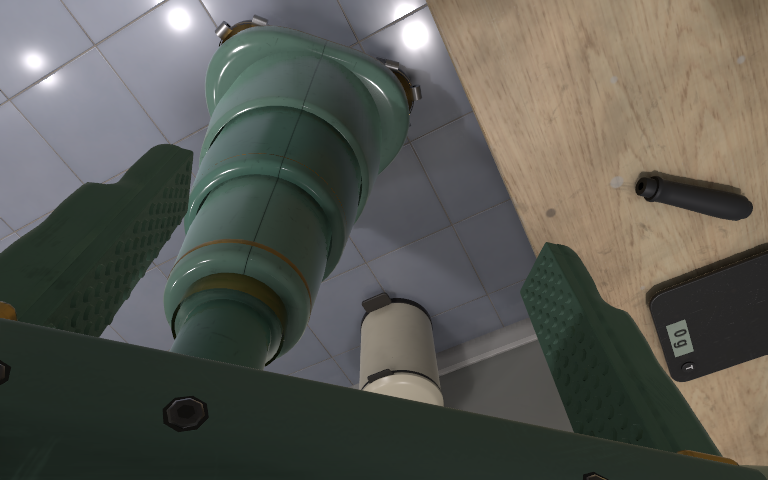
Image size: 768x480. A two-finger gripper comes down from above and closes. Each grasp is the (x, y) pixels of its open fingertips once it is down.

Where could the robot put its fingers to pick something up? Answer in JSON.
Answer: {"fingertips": [[679, 213], [701, 174]]}

